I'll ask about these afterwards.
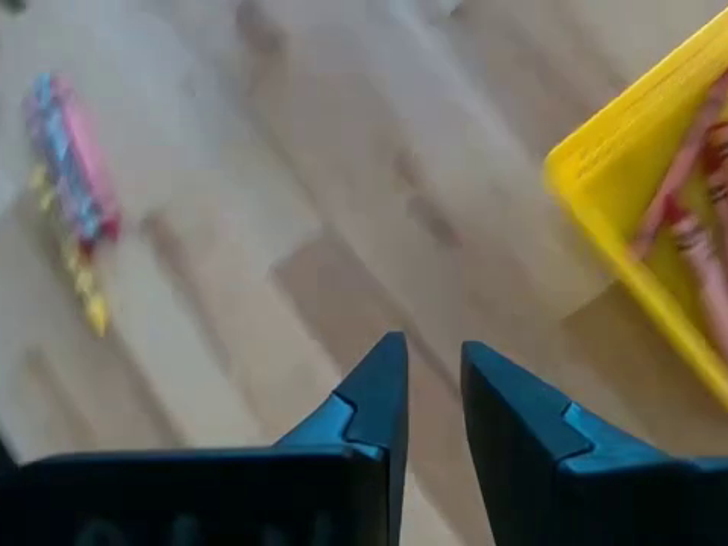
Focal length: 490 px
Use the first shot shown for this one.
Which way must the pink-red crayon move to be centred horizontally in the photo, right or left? left
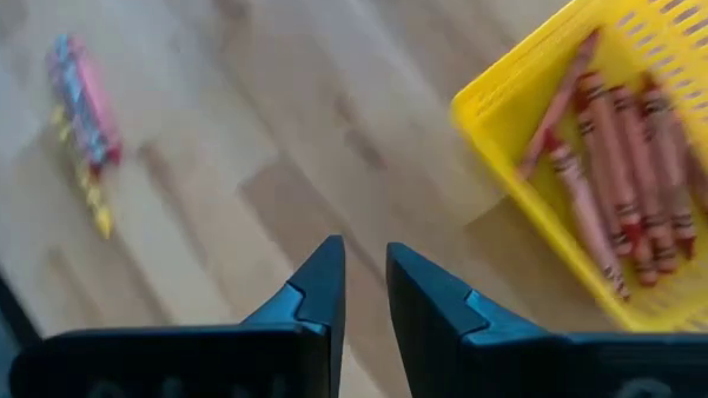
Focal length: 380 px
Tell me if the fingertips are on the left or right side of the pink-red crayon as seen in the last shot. left
